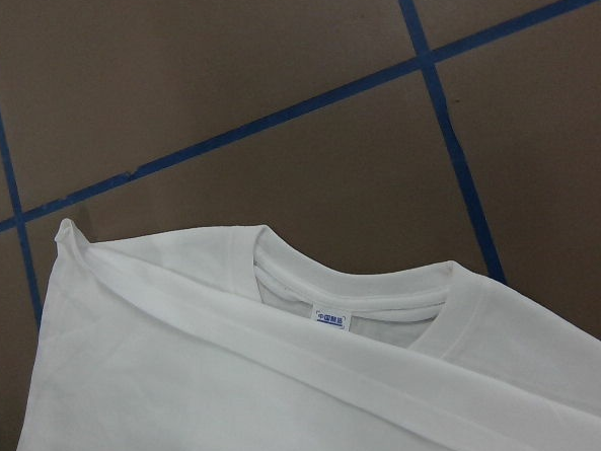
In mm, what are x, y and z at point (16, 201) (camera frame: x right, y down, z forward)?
(-268, -23, 438)

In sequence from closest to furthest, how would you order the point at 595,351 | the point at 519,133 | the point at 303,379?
the point at 595,351 → the point at 519,133 → the point at 303,379

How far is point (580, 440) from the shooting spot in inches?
11.67

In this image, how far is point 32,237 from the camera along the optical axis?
431 millimetres

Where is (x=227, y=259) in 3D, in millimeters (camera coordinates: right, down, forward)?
(-59, 28, 377)

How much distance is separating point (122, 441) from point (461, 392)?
0.906 feet

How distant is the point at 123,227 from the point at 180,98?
122 millimetres

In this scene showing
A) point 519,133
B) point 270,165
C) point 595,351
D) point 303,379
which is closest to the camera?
point 595,351

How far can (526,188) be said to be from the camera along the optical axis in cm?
32.6

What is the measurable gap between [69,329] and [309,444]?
9.01 inches

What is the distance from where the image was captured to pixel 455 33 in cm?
34.6

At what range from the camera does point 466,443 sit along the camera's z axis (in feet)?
1.04

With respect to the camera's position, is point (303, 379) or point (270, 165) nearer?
point (303, 379)

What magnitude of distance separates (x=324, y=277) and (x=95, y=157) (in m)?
0.23

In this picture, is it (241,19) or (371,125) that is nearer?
(371,125)

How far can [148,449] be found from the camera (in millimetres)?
383

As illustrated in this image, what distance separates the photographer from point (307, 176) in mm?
368

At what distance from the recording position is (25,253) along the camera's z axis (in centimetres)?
43.2

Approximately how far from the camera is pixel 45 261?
16.78 inches

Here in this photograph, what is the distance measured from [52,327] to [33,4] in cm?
31.0

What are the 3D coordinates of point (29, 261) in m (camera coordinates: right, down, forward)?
(-0.251, 0.034, 0.430)

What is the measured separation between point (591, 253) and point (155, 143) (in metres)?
0.34
